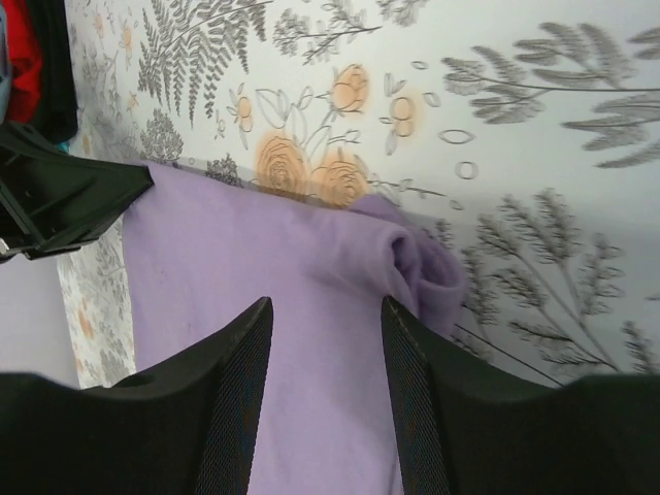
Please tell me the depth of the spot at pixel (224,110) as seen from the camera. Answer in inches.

approximately 8.6 inches

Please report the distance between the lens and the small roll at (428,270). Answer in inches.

approximately 5.5 inches

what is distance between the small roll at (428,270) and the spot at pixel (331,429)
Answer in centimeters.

approximately 8.6 centimeters

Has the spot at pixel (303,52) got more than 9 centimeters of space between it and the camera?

yes

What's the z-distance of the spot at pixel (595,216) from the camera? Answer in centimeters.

approximately 10.5 centimeters

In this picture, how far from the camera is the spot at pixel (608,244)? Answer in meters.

approximately 0.104 meters

